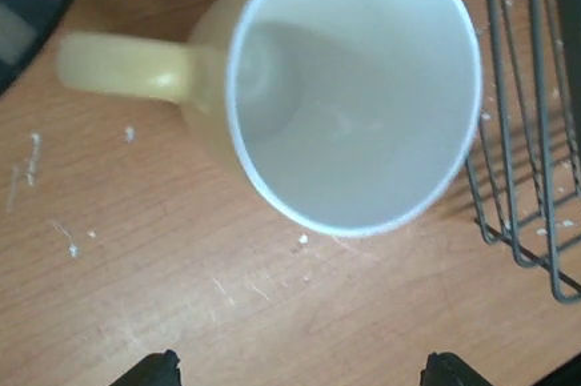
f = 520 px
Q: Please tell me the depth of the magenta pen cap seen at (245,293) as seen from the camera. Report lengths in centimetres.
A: Not found.
